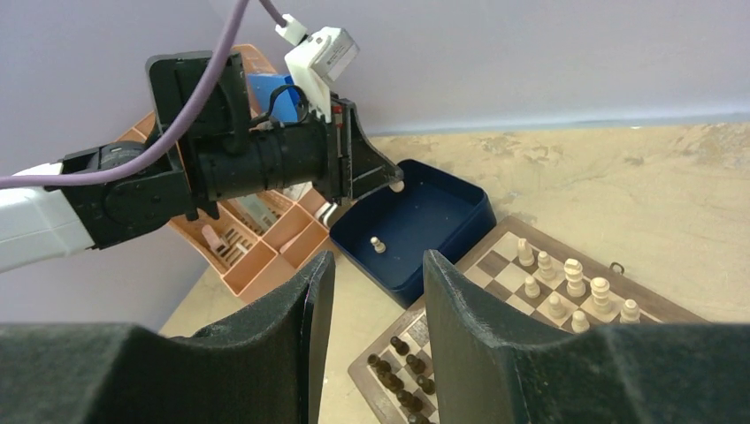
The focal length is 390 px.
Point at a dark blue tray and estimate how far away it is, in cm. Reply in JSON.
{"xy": [436, 216], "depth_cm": 59.4}
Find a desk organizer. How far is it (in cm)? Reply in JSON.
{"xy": [266, 255], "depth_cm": 62.0}
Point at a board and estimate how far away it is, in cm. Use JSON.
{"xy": [491, 267], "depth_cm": 46.8}
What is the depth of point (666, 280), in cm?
39.6
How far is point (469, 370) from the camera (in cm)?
7.1
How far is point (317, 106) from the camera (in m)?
0.337
